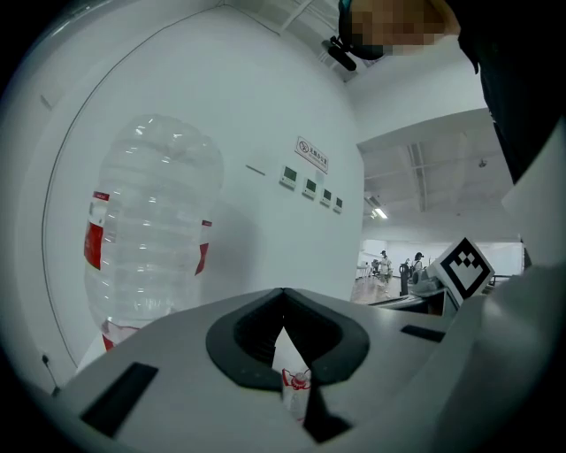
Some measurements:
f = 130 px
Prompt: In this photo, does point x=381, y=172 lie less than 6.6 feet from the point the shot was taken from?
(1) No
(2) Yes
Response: 1

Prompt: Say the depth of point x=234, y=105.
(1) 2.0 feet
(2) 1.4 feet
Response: 2

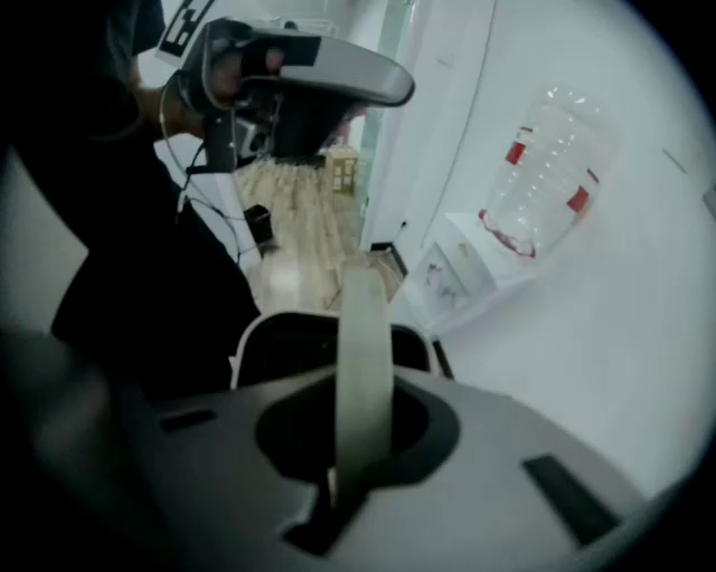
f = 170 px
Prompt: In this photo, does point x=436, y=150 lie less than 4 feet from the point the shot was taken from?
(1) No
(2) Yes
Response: 2

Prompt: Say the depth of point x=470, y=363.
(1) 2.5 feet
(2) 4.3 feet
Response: 1

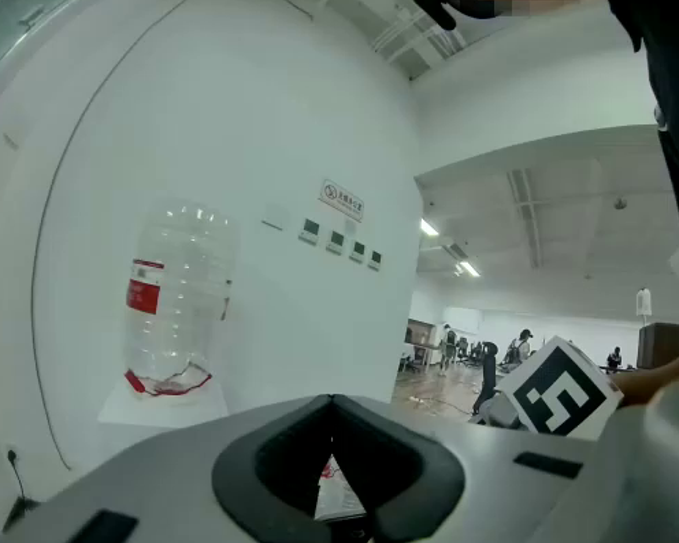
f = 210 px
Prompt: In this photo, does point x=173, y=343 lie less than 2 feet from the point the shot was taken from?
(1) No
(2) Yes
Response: 2

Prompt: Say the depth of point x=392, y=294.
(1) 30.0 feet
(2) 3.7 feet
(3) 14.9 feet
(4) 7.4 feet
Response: 2

